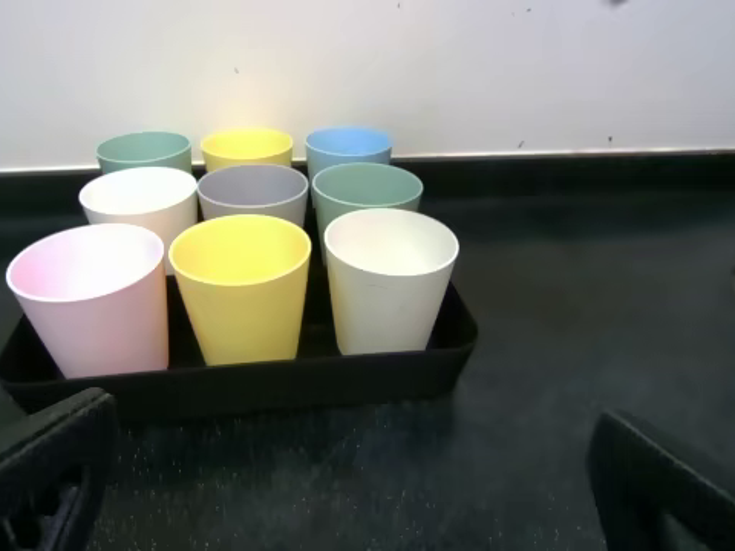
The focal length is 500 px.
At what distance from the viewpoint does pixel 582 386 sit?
1.097 ft

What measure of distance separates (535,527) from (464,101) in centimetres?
41.9

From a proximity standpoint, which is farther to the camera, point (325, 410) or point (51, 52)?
point (51, 52)

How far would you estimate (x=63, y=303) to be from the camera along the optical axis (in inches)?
9.06

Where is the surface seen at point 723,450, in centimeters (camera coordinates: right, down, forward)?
(20.0, 9.9, 29.5)

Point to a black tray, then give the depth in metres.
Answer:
(233, 387), 0.275 metres

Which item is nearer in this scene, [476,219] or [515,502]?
[515,502]

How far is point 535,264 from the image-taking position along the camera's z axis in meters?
0.483

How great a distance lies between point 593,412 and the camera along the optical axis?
12.40 inches

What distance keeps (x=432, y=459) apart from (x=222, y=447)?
11.6cm

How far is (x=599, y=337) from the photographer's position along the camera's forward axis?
0.384m

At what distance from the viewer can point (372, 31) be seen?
0.479 meters

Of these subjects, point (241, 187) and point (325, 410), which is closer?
point (325, 410)

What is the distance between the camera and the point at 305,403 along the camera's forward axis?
0.296 metres

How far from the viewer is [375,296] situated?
11.12 inches

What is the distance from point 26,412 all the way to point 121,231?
117 millimetres

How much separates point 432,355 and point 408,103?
0.324m

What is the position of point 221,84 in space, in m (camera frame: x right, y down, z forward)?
(-0.143, -0.186, 0.474)
